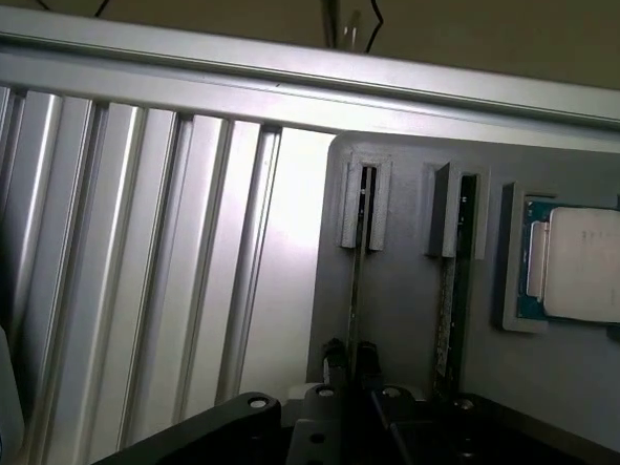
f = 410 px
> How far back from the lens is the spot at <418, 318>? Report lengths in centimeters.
roughly 16.7 centimeters
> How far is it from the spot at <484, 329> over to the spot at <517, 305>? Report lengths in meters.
roughly 0.017 meters
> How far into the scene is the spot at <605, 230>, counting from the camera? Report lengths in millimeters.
roughly 152 millimeters
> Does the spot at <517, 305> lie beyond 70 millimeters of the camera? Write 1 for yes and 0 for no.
1
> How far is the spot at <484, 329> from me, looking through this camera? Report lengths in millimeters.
roughly 165 millimeters
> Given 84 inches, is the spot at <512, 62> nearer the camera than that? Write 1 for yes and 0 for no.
1
